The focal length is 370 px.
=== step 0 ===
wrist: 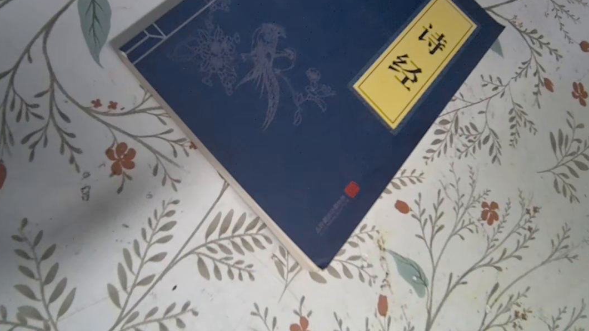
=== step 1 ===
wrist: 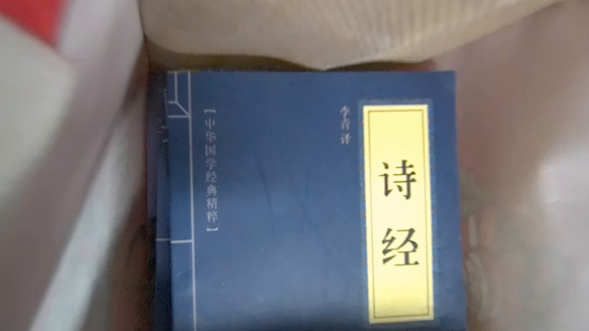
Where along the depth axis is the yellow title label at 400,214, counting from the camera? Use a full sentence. From the lens, the yellow title label at 400,214 is about 151 millimetres away.
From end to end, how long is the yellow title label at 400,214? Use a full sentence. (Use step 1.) Based on the photo, the length of the yellow title label at 400,214 is estimated at 82 millimetres.
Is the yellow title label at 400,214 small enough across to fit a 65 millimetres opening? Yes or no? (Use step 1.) yes
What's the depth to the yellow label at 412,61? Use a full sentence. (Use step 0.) The distance between the camera and the yellow label at 412,61 comes out to 211 millimetres.
